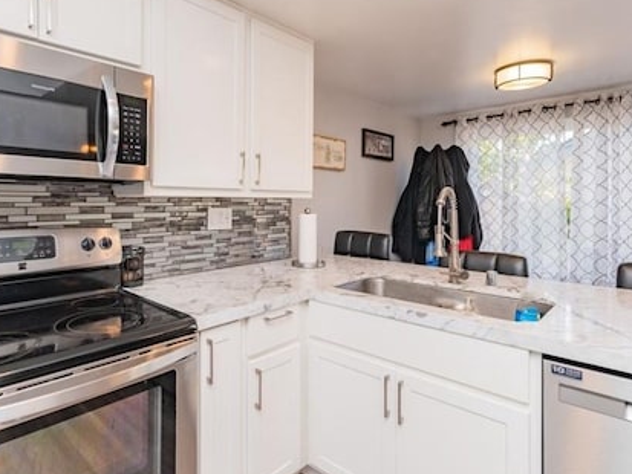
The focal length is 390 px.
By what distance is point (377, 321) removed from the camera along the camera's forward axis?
151 cm

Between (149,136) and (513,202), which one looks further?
(513,202)

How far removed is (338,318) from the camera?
63.3 inches

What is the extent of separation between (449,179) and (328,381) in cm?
273

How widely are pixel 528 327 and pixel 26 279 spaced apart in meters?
1.58

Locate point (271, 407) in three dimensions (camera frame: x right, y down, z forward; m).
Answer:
(-0.19, 0.65, 1.55)

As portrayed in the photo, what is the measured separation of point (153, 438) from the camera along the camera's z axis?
3.71ft

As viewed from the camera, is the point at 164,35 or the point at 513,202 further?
the point at 513,202

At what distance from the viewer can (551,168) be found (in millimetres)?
3739

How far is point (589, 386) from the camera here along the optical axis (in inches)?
46.6

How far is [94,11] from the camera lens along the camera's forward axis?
3.71 feet

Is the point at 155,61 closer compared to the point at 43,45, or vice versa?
the point at 43,45

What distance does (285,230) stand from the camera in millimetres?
2532

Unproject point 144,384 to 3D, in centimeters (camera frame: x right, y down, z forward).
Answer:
(-49, 41, 106)

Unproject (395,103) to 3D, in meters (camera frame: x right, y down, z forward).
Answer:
(0.70, -1.27, 3.74)

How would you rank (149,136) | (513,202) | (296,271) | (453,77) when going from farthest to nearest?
(513,202) → (453,77) → (296,271) → (149,136)

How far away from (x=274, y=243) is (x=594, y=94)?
117 inches

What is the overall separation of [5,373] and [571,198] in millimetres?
4030

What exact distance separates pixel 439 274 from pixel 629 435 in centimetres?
101

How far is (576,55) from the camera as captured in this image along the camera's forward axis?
103 inches

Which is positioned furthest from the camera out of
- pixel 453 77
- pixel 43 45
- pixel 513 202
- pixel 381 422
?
pixel 513 202

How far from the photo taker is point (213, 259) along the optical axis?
1.99 meters

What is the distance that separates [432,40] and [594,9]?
2.21 feet
